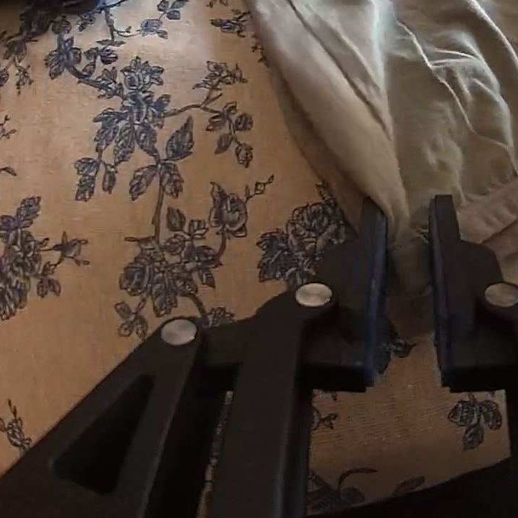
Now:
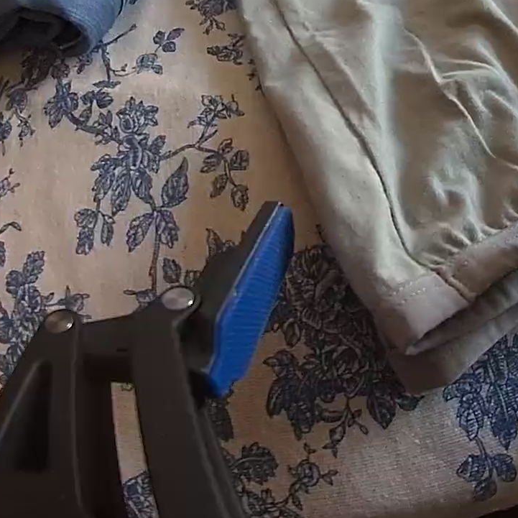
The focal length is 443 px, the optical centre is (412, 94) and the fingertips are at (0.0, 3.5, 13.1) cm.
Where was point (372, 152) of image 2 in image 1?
[381, 118]
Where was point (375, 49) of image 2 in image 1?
[374, 33]
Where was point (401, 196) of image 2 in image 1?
[399, 158]
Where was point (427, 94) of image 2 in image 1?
[419, 77]
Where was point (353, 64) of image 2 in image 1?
[357, 42]
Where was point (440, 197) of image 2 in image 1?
[431, 165]
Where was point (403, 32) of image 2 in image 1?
[396, 23]
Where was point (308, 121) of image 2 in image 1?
[322, 86]
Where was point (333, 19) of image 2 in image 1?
[333, 3]
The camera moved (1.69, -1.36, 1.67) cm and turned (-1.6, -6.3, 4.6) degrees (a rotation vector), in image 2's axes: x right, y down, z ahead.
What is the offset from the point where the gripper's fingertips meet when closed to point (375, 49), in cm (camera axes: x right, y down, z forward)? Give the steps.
Same point in image 1: (374, 33)
Lens distortion: small
Without the rotation = (374, 33) rotated by (1.6, 6.3, -4.6) degrees = (417, 22)
Parallax in x = 417 - 375 = 42 px
Pixels from centre = 417 - 412 = 5 px
Depth = (focal length * move right - pixels from centre * move ahead) / parallax = (443 * 1.69 - 5 * 1.67) / 42 = (748.67 - 8.35) / 42 = 740.32 / 42 = 17.6 cm
Right of the camera = (x - centre x) * depth / focal length = (375 - 412) * 17.6 / 443 = -1.5 cm
Down from the camera = (y - centre y) * depth / focal length = (49 - 94) * 17.6 / 443 = -1.8 cm
From the fingertips = (right, down, depth) - fingertips = (-1.5, -1.8, 17.6) - (0.0, 3.5, 13.1) = (-1.5, -5.3, 4.5) cm
Between the fingers? no
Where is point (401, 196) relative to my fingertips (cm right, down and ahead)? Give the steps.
Same point in image 1: (399, 158)
Lens distortion: small
Without the rotation = (399, 158) rotated by (1.6, 6.3, -4.6) degrees = (452, 144)
Parallax in y = 144 - 196 = -52 px
Pixels from centre = 144 - 94 = 50 px
Depth = (focal length * move down - pixels from centre * move ahead) / parallax = (443 * (-1.36) - 50 * 1.67) / (-52) = (-602.48 - 83.5) / (-52) = -685.98 / (-52) = 13.2 cm
Right of the camera = (x - centre x) * depth / focal length = (401 - 412) * 13.2 / 443 = -0.3 cm
Down from the camera = (y - centre y) * depth / focal length = (196 - 94) * 13.2 / 443 = 3.0 cm
From the fingertips = (right, down, depth) - fingertips = (-0.3, 3.0, 13.2) - (0.0, 3.5, 13.1) = (-0.3, -0.5, 0.1) cm
Between the fingers? yes
